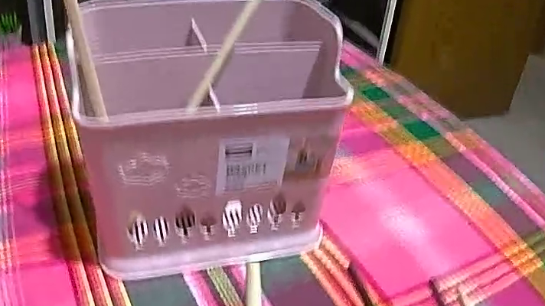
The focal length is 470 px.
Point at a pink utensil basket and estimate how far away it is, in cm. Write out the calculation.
Location: (221, 183)
Edges: (80, 145), (350, 102)
Size in pixels = √((350 − 80)² + (145 − 102)²) = 273 px
Actual size ≈ 13.6 cm
Distance = focal length × actual size ÷ size in pixels = 470 × 13.6 ÷ 273 = 23.4 cm
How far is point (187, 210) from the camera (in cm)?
25.8
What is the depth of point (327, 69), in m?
0.26
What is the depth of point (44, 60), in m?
0.49
